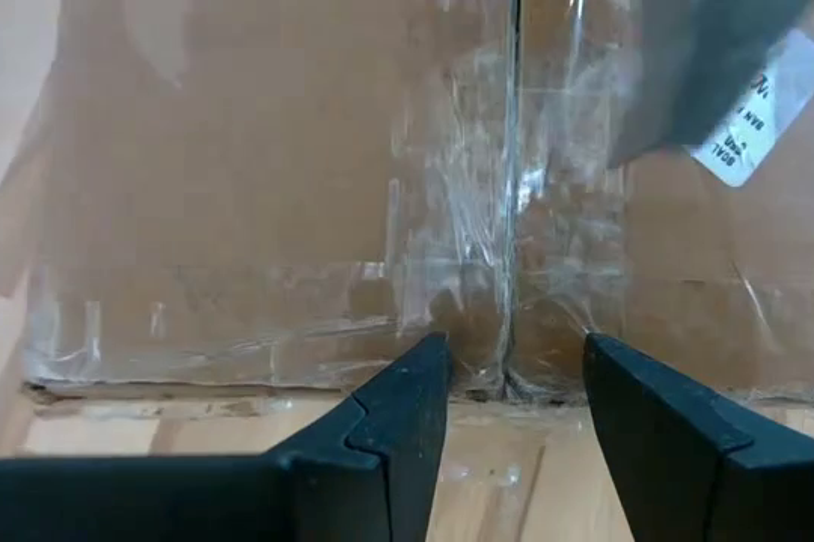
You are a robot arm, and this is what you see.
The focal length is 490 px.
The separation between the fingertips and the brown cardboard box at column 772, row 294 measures 86 millimetres.
